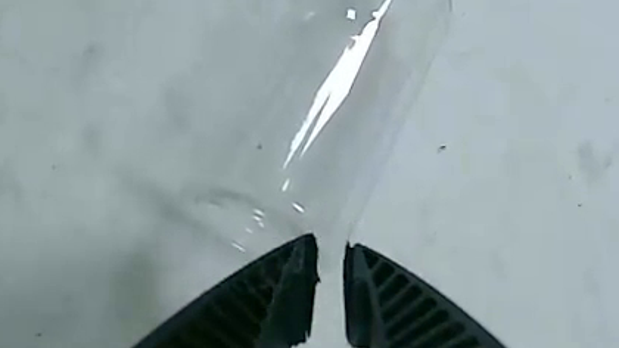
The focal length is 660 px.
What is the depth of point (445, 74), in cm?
23.1
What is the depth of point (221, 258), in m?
0.183
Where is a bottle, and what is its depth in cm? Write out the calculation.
Pixel: (336, 83)
Edge pixels: (259, 62), (397, 128)
Size in pixels = sqrt((397 - 259)**2 + (128 - 62)**2) = 153 px
Physical size ~ 4.9 cm
Distance from the camera = focal length * physical size / size in pixels = 660 * 4.9 / 153 = 21.1 cm
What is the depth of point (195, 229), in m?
0.183
